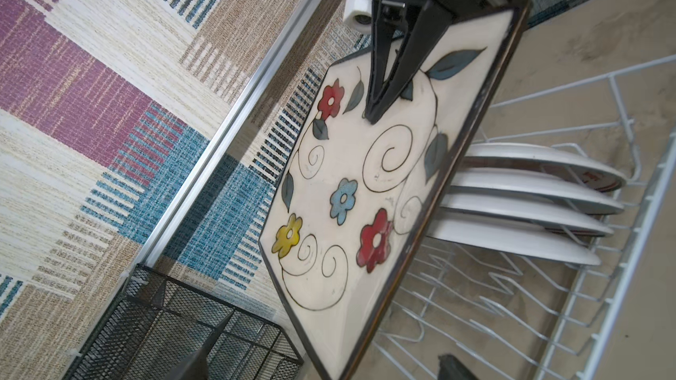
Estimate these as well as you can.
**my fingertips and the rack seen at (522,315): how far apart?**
About 32.4 cm straight-line.

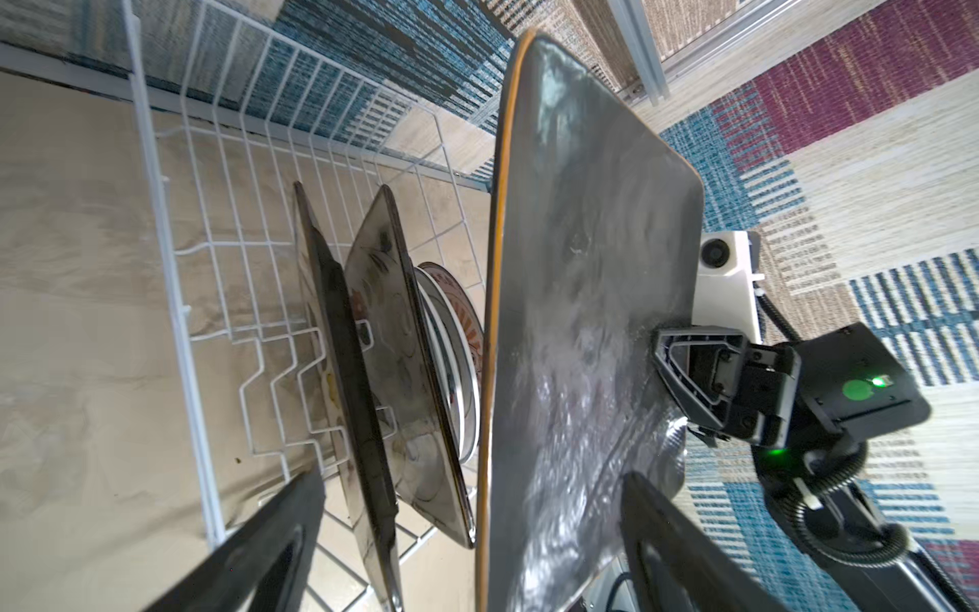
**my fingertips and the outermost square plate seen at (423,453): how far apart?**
About 17.4 cm straight-line.

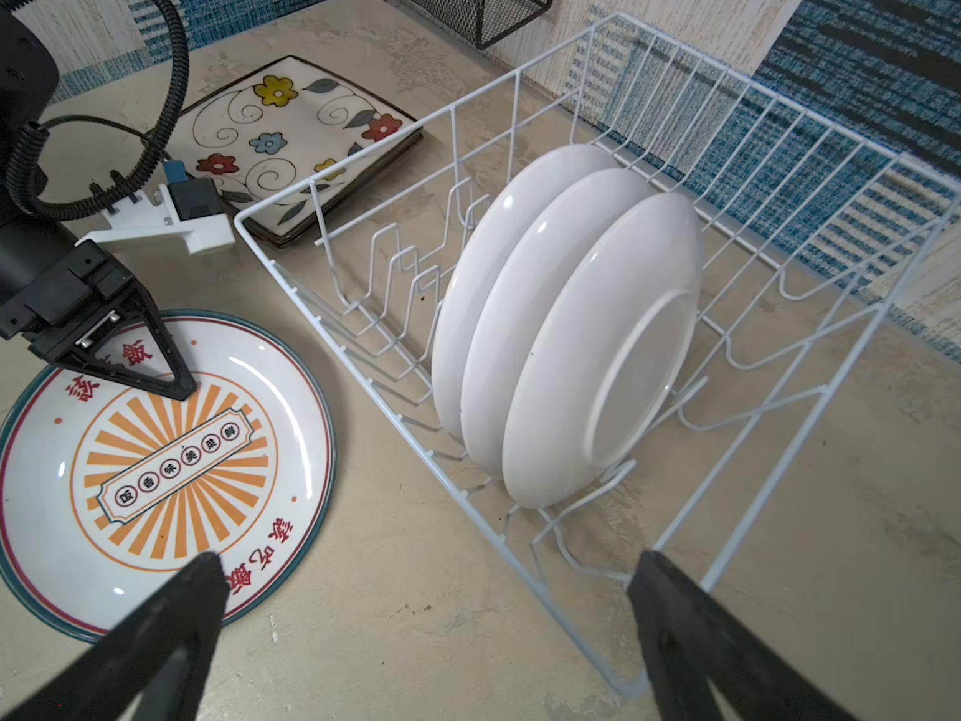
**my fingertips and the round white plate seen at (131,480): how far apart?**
About 29.4 cm straight-line.

